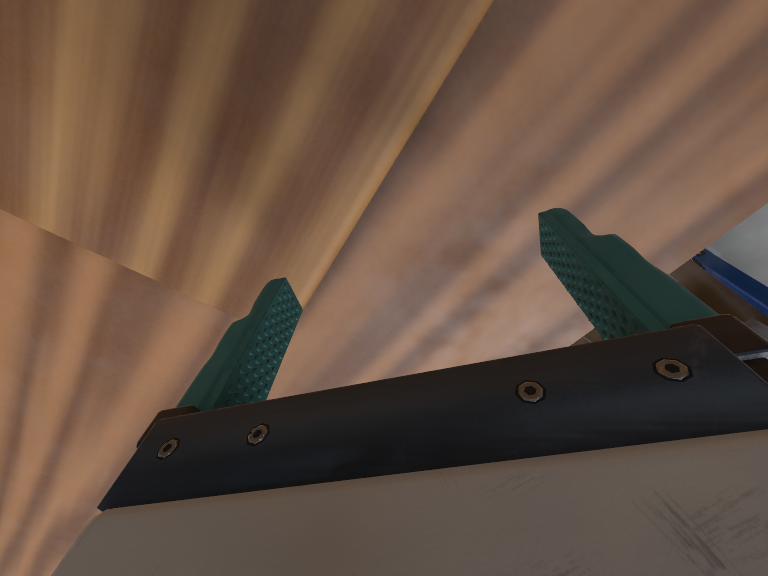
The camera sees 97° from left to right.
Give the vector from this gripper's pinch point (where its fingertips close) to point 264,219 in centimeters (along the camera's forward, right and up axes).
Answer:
(3.6, -7.7, 2.8)

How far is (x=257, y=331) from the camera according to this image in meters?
0.126

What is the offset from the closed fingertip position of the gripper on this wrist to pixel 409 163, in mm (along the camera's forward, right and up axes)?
(34, 3, 58)

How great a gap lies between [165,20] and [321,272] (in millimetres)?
132

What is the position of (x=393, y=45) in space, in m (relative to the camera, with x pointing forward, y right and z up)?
(0.143, 0.004, 0.101)

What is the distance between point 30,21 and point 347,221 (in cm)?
15.6

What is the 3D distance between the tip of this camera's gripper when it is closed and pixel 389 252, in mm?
66

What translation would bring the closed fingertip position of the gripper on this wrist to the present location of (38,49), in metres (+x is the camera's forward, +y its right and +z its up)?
(-0.002, -0.162, 0.095)

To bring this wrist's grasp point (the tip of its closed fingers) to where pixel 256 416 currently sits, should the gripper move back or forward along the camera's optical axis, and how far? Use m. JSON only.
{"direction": "back", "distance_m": 0.082}

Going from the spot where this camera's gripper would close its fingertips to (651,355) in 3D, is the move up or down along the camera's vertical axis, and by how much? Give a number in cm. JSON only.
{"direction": "down", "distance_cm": 2.1}

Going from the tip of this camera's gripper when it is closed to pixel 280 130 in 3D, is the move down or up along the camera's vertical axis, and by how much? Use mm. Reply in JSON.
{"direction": "up", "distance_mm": 65}

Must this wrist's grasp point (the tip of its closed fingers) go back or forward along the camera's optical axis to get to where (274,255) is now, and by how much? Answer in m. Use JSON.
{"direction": "forward", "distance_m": 0.048}

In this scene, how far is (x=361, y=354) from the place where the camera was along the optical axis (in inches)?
10.44

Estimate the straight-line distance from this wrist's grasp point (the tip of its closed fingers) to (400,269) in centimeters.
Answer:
7.0

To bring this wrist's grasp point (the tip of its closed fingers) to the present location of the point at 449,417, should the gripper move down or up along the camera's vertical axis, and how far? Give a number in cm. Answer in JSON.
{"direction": "down", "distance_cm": 3.1}

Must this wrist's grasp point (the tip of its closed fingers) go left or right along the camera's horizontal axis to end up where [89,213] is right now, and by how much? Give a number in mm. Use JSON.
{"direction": "left", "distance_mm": 175}

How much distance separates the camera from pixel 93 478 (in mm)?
390

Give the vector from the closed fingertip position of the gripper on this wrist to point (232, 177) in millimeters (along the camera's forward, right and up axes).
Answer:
(24, -89, 47)

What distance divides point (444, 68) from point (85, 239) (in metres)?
0.218

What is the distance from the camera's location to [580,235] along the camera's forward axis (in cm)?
11.2
